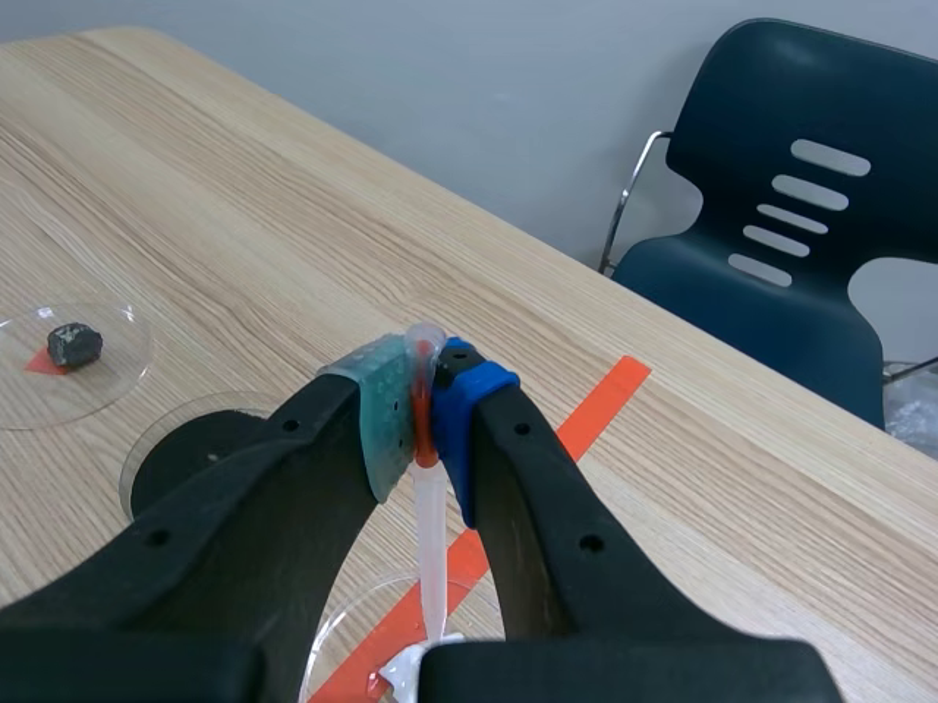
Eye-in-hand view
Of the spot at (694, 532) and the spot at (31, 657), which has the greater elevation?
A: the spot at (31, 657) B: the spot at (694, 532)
A

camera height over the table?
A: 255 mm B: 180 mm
A

